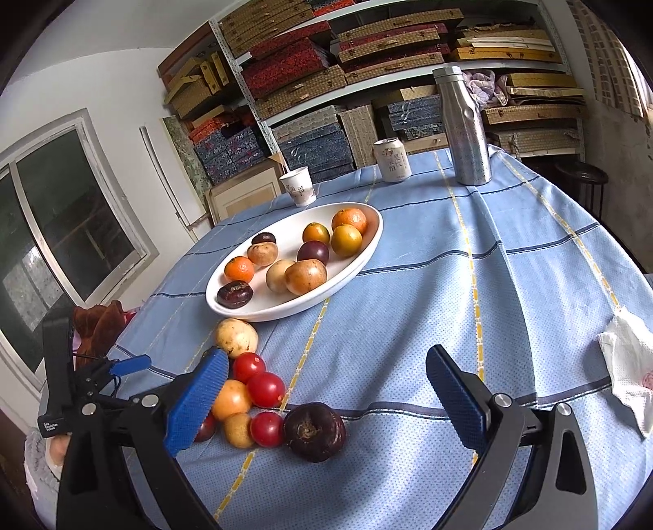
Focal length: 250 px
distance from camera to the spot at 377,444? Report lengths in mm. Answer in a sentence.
Judging by eye, the spot at 377,444 is 124 mm from the camera.

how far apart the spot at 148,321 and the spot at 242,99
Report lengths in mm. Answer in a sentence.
The estimated distance from the spot at 242,99 to the spot at 148,321 is 1773 mm.

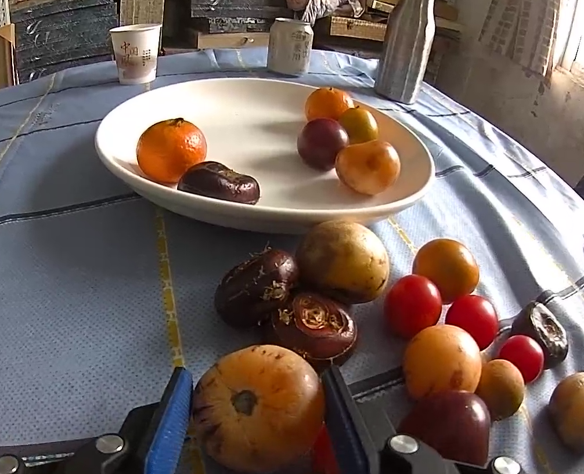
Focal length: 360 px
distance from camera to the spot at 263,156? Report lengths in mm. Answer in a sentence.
Judging by eye, the spot at 263,156 is 280 mm from the camera.

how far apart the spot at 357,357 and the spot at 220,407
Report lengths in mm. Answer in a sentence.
The estimated distance from the spot at 220,407 to the spot at 357,357 is 78 mm.

